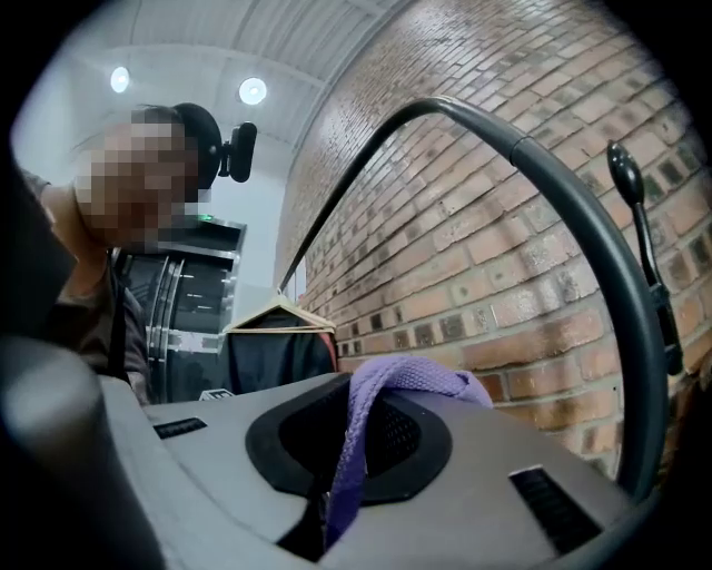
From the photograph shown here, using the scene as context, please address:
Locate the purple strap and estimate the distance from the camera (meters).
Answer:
(358, 429), 0.079 meters

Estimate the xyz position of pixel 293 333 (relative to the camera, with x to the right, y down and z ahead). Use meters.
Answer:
(-0.256, 0.202, 0.646)

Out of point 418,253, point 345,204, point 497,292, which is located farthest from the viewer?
point 345,204

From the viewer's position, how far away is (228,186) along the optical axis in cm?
261.8

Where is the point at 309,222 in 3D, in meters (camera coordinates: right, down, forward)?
(-0.351, -0.469, 1.212)

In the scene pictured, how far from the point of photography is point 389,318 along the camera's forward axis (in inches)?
17.80

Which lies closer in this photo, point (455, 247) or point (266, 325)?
point (455, 247)

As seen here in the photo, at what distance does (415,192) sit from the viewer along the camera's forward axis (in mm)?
427

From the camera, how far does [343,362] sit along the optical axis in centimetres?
61.2

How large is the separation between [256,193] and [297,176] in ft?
4.320

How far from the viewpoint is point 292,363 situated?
587 mm

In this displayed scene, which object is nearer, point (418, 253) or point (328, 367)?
point (418, 253)

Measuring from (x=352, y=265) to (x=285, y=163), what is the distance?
14.760ft

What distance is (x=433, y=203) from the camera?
37.8 centimetres

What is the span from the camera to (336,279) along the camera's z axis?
73.5 centimetres

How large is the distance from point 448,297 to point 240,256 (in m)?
2.806

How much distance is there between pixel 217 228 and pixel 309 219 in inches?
89.58

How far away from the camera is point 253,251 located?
95.69 inches
